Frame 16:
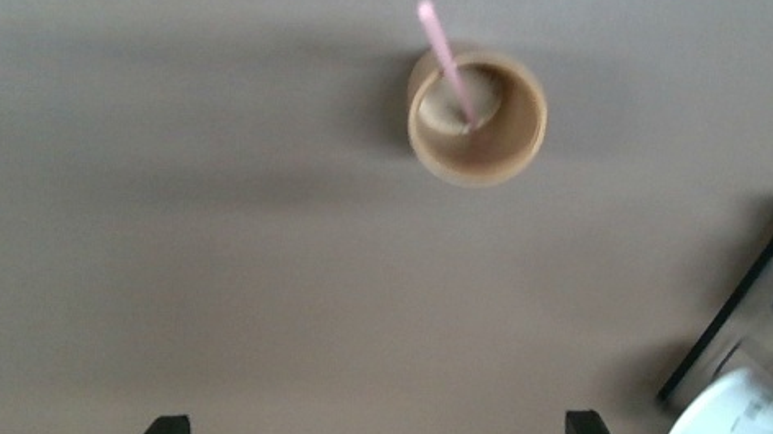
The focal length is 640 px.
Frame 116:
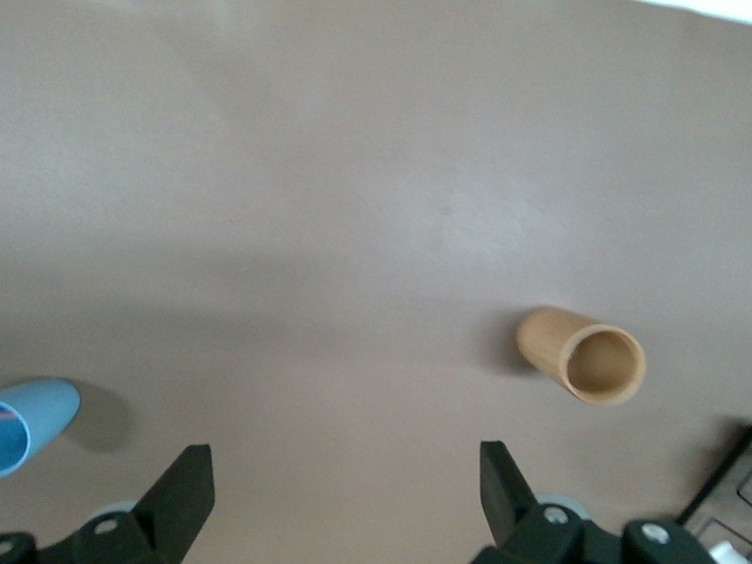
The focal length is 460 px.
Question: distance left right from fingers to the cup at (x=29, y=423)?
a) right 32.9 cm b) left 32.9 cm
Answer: b)

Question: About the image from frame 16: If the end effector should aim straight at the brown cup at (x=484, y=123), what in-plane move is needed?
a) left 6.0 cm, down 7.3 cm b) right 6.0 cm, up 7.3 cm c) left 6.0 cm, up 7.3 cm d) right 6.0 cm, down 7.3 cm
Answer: b)

